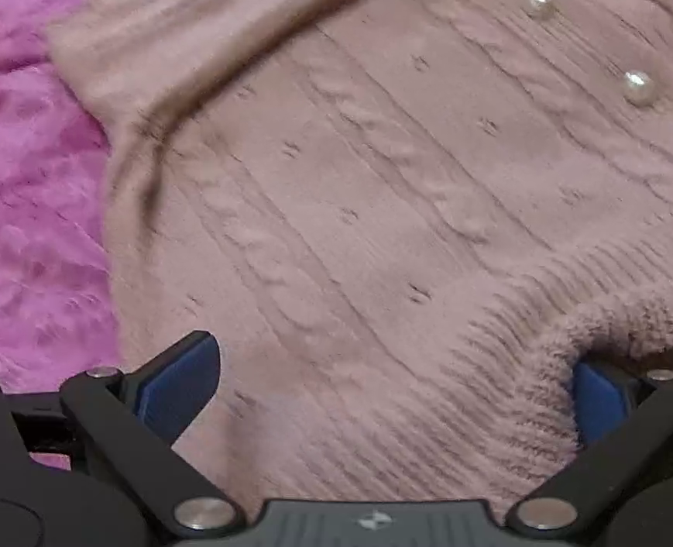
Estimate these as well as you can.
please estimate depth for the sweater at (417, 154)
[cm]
about 22.4 centimetres
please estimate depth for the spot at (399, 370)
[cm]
about 16.6 centimetres
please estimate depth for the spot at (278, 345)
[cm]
about 19.3 centimetres
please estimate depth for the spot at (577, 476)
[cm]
about 6.8 centimetres
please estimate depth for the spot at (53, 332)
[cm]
about 24.3 centimetres
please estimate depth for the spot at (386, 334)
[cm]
about 18.5 centimetres
